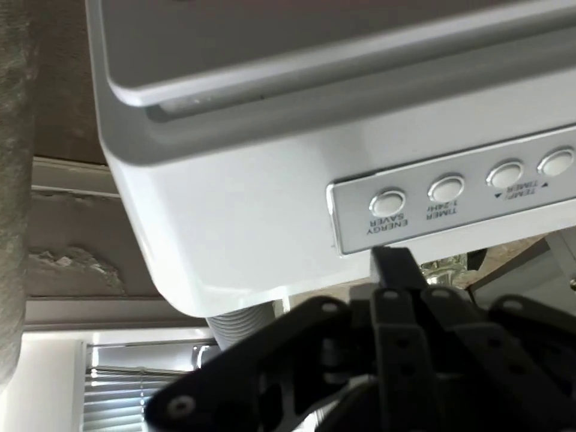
### Tell me how far it is between the TIMER button at pixel [446, 189] and the end button at pixel [388, 204]. Give it in cm. Format: JSON
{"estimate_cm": 2.5}

### Between the spot at [224, 28] and the spot at [329, 166], what's the distance in cm? Format: JSON
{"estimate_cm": 5.9}

### Distance of the end button at pixel [388, 204] from the lens in cm? Format: JSON
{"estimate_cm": 18.1}

### Depth of the TIMER button at pixel [446, 189] from the viewer in cm? Format: JSON
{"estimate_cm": 18.0}

### Estimate the real-world distance between the spot at [85, 97] and the spot at [480, 81]. Give it in cm. Format: JSON
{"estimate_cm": 110.3}

### Let me know whether the spot at [329, 166] is farther from the camera than 30cm. Format: JSON
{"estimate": false}

### depth from camera for the spot at [224, 28]
Give it in cm. Format: JSON
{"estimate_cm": 14.6}

### distance from camera to the spot at [85, 97] in cm? Format: JSON
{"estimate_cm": 107.9}

